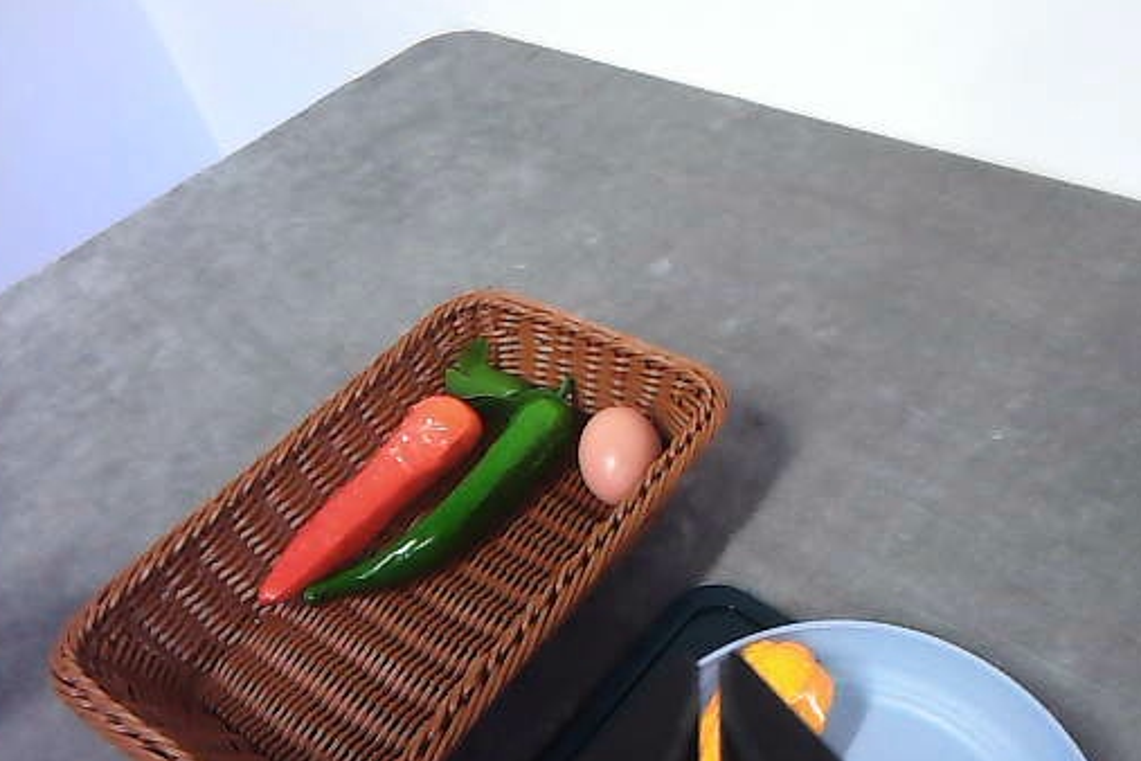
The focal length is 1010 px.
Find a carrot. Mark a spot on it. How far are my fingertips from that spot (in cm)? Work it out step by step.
Where the fingertips would meet: at (712, 684), depth ≈ 12.3 cm
Carrot: at (374, 498), depth ≈ 51.7 cm
Ahead = object depth − fingertip depth = 51.7 − 12.3 = 39.4 cm
Right of the fingertips ≈ -16.9 cm
Down from the fingertips ≈ 0.0 cm
Distance = √(ahead² + right² + down²) = √(39.4² + (-16.9)² + 0.0²) = 42.9 cm
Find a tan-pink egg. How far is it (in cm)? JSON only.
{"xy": [622, 451], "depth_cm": 50.4}
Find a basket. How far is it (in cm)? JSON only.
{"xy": [239, 739], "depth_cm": 46.0}
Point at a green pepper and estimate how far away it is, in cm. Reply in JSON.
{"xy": [464, 498], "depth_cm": 50.8}
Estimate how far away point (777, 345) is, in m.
0.621
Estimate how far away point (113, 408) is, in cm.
66.0
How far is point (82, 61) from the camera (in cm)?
101.9
